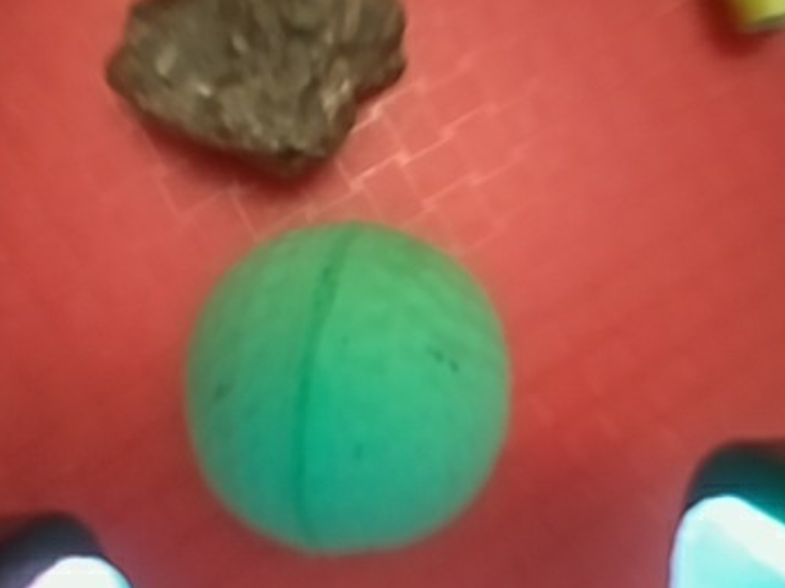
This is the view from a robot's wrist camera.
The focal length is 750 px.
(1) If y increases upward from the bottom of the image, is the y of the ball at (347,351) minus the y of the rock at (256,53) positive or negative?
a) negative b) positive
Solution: a)
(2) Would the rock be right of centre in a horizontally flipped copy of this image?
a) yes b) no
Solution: a)
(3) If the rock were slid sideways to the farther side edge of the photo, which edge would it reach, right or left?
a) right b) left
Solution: a)
